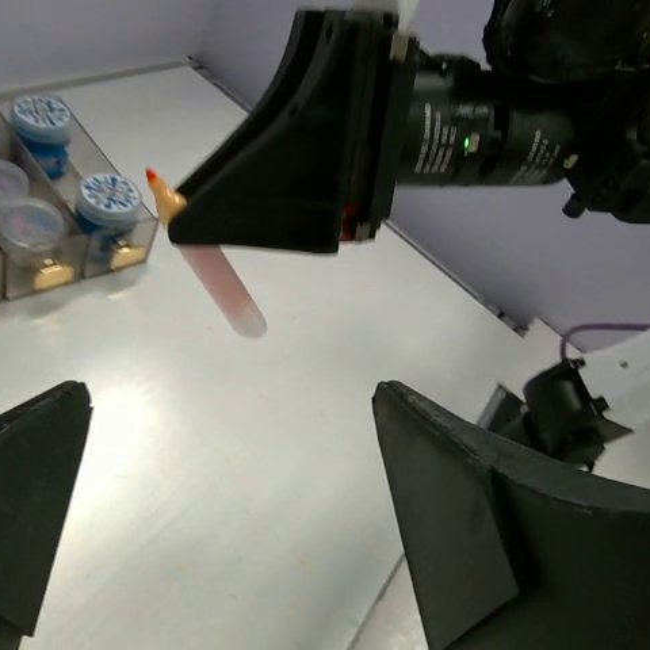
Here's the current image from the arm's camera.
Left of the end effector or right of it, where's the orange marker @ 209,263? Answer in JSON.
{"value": "left"}

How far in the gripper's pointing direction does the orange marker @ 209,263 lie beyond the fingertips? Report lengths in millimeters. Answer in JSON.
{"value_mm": 112}

